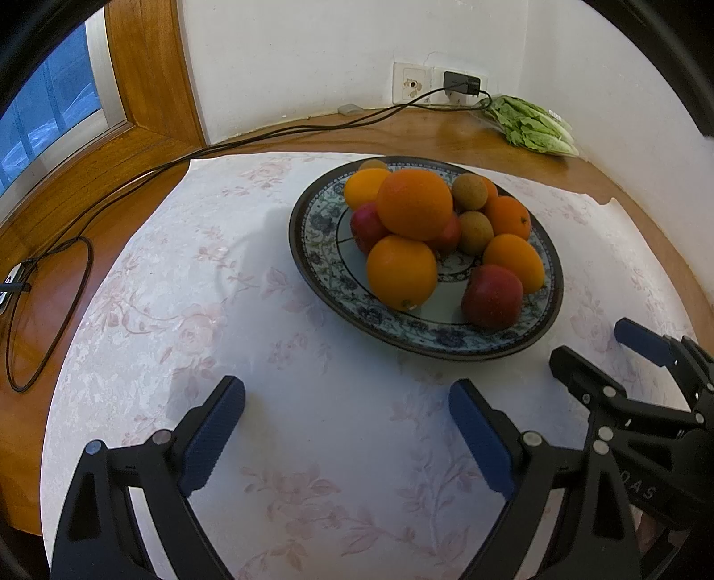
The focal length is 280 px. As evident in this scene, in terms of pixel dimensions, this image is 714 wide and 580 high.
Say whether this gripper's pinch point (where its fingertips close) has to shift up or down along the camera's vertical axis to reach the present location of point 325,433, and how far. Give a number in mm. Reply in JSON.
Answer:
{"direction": "down", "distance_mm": 19}

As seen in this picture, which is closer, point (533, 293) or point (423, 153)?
point (533, 293)

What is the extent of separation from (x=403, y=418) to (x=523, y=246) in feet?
0.356

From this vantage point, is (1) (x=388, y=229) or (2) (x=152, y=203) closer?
(1) (x=388, y=229)

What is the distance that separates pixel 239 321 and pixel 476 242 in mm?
138

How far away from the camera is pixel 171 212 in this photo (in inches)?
8.11

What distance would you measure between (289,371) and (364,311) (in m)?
0.045

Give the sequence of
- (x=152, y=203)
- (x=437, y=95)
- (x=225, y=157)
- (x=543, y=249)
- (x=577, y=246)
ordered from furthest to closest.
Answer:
(x=437, y=95)
(x=225, y=157)
(x=152, y=203)
(x=577, y=246)
(x=543, y=249)

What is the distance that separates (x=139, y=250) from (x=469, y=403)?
243 millimetres

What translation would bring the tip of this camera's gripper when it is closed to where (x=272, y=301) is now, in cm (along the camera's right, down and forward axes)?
(-3.9, -3.7, 1.3)

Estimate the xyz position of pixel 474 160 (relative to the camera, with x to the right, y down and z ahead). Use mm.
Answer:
(158, -179, 278)

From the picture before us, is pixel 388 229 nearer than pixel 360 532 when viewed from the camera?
No

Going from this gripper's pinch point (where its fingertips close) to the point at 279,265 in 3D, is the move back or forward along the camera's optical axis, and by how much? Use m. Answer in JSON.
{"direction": "forward", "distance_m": 0.029}

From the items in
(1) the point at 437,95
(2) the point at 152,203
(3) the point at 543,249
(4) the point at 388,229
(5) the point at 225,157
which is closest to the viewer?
(4) the point at 388,229

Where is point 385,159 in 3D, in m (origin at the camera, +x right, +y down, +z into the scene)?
(0.032, -0.119, 0.201)

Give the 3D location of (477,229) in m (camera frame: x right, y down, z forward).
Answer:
(0.076, -0.043, 0.141)

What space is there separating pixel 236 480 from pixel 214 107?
0.429 m

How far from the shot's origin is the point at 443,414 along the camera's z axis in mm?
109

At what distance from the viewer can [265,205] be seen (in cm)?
19.8

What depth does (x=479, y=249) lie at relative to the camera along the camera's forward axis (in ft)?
0.476

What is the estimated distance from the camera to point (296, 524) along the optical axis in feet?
0.270

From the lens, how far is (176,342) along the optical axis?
0.128 m

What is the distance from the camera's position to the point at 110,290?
15.0cm

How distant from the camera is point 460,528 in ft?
0.258

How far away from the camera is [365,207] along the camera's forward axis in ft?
0.455

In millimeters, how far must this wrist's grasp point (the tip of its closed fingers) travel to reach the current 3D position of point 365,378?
14

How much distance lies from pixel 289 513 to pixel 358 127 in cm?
41.9
